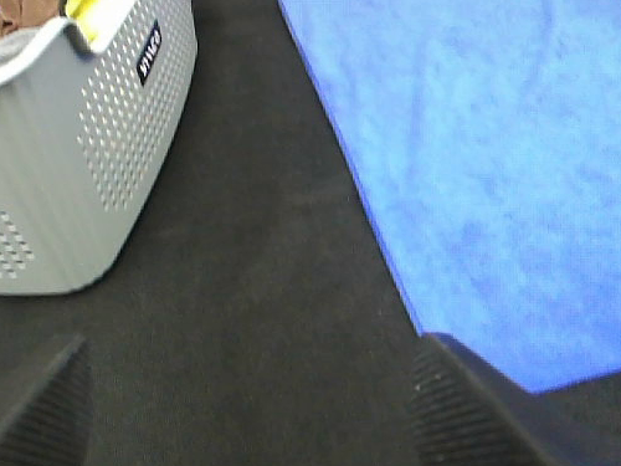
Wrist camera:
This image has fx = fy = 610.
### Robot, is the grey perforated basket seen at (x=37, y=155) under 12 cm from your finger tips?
No.

